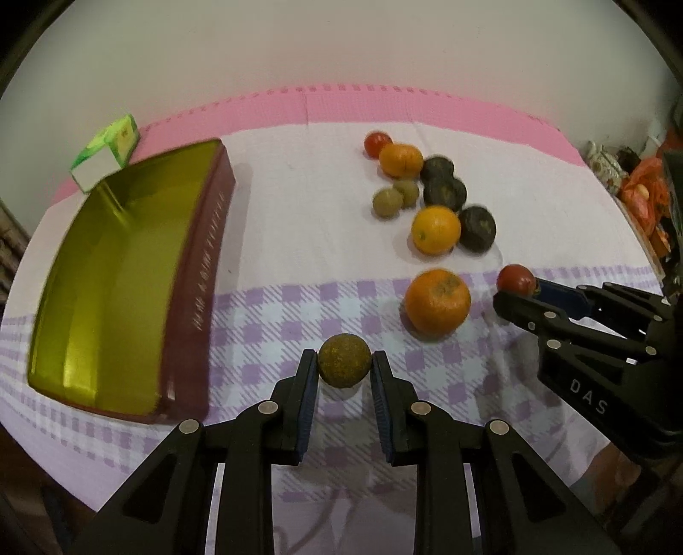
**I'd like the distance from the camera to the round brown fruit located at (343,361). [millimeters]**
109 mm

**Estimate the distance from the camera to point (548,246). [millimeters]**
208 mm

**Which has the lower depth value, point (144,207) or point (485,313)?**
point (485,313)

**Tell me the distance between the camera and point (179,430). [millimeters]**
62 mm

**For this image, determine the depth of point (325,515). [millimeters]**
106 mm

